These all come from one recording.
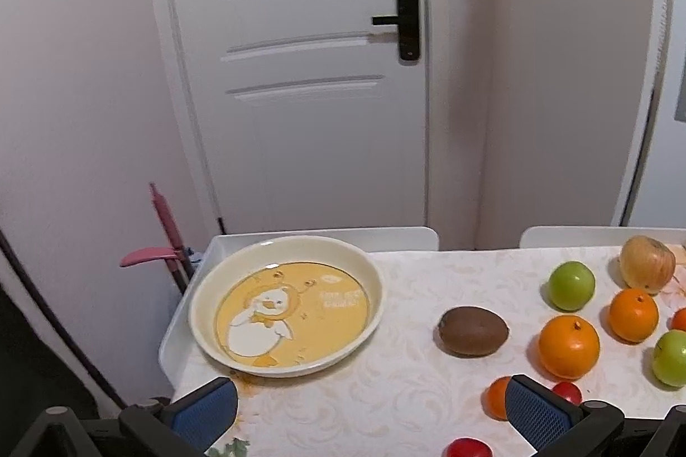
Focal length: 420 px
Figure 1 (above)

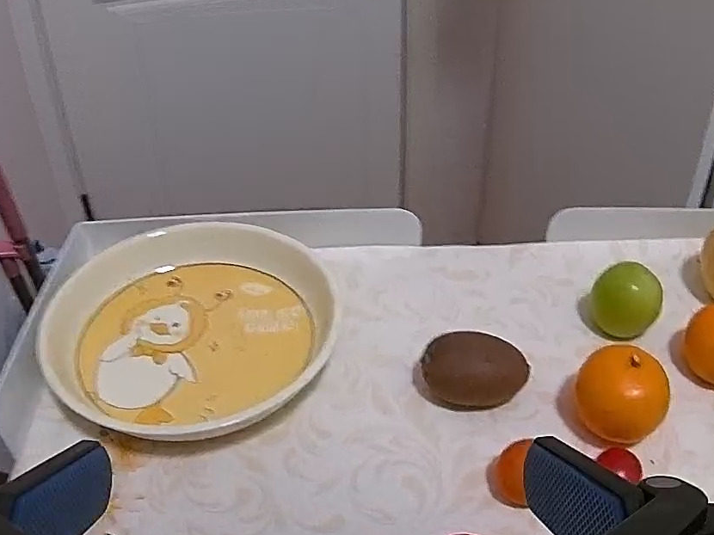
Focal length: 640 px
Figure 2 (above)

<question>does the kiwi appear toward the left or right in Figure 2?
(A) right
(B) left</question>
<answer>A</answer>
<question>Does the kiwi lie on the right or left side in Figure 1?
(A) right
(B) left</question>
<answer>A</answer>
